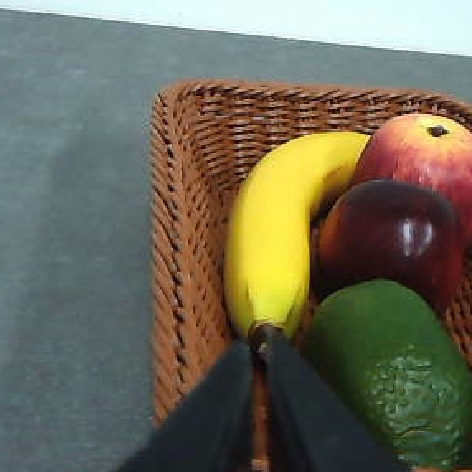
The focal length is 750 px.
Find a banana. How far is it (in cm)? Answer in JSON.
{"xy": [279, 228], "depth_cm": 32.7}
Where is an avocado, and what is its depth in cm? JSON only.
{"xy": [396, 373], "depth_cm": 23.5}
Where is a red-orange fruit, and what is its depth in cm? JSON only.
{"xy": [429, 159], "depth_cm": 35.5}
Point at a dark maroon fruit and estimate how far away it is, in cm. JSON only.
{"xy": [391, 240], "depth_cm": 31.0}
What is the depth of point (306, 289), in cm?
31.1
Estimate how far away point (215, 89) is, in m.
0.436
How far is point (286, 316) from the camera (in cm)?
29.1
